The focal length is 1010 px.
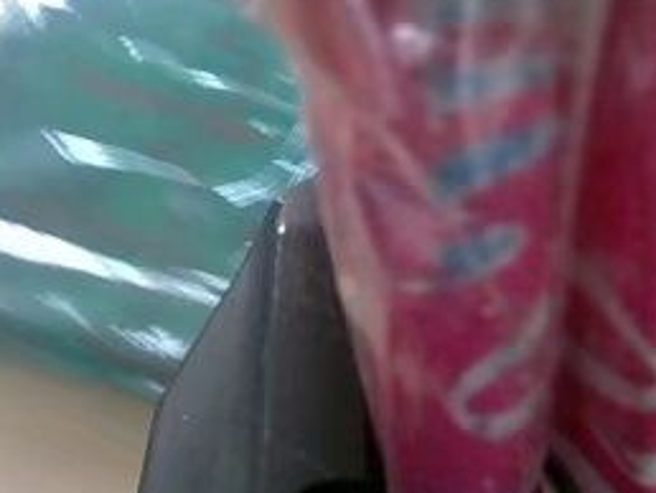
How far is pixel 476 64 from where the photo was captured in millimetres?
55

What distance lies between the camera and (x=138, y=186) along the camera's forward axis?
0.235 metres

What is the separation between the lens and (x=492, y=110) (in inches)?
2.21

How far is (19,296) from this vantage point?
8.68 inches

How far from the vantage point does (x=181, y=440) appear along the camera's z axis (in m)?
0.063

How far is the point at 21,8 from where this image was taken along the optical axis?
27.5cm

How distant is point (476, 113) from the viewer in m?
0.056
